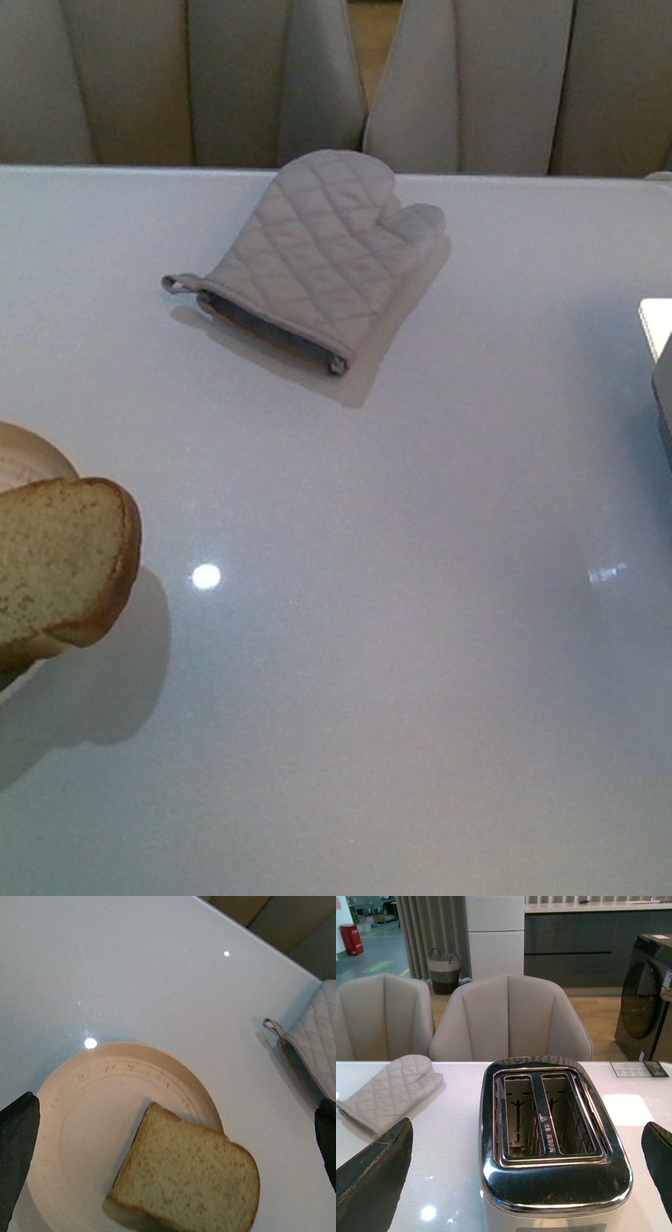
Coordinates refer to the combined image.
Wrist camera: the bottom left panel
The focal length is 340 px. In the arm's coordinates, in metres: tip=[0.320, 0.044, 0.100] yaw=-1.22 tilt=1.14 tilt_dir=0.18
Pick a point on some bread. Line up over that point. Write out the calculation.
Bread: at (187, 1176)
Going straight down, the gripper lands at: (48, 1204)
Error right in the image ~ 0.127 m
Error up in the image ~ 0.031 m
Image right, in the arm's axes = (cos(yaw), sin(yaw)) = (cos(-1.22), sin(-1.22)) = (0.344, -0.939)
Image up, in the arm's axes = (-sin(yaw), cos(yaw)) = (0.939, 0.344)
Move = error right * image right + error up * image up = 0.127 * (0.344, -0.939) + 0.031 * (0.939, 0.344) = (0.073, -0.109) m
Target = tip + move = (0.320, 0.044) + (0.073, -0.109) = (0.393, -0.065) m
Distance to move = sqrt(0.073**2 + (-0.109)**2) = 0.131 m
Lined up before moving (within 0.02 m)? 0.131 >= 0.02, so no
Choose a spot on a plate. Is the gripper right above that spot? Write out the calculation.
Plate: at (90, 1106)
Going straight down, the gripper lands at: (48, 1204)
Error right in the image ~ 0.031 m
Error up in the image ~ 0.102 m
Image right, in the arm's axes = (cos(yaw), sin(yaw)) = (cos(-1.22), sin(-1.22)) = (0.344, -0.939)
Image up, in the arm's axes = (-sin(yaw), cos(yaw)) = (0.939, 0.344)
Move = error right * image right + error up * image up = 0.031 * (0.344, -0.939) + 0.102 * (0.939, 0.344) = (0.106, 0.006) m
Target = tip + move = (0.320, 0.044) + (0.106, 0.006) = (0.426, 0.050) m
Distance to move = sqrt(0.106**2 + 0.006**2) = 0.106 m
Lined up (within 0.02 m)? 0.106 >= 0.02, so no
